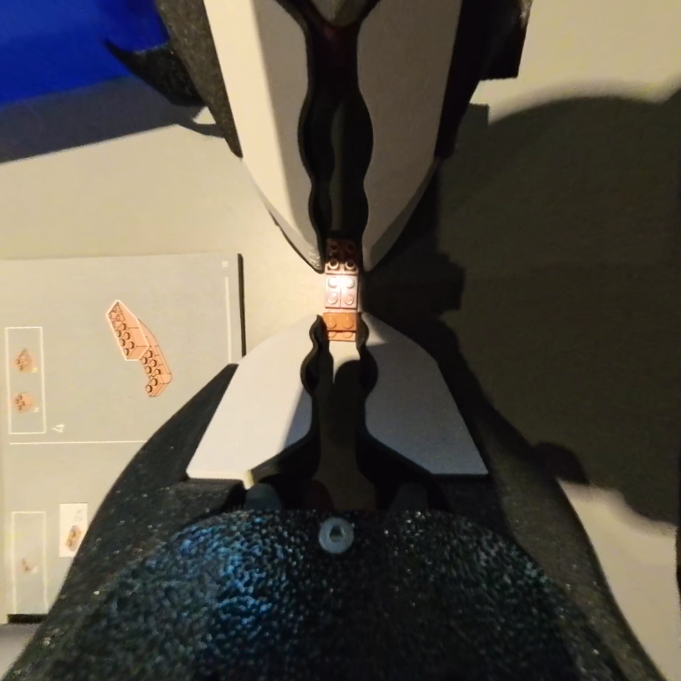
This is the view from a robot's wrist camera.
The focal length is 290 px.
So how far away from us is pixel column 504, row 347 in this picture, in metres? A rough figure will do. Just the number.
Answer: 0.14
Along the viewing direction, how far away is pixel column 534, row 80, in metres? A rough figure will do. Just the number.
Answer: 0.14
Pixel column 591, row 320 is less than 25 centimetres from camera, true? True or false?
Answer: true
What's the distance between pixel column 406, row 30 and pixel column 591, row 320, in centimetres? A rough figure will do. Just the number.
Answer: 15
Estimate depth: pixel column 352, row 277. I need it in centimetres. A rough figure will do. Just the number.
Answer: 14
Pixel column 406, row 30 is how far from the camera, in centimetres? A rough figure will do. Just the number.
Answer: 8
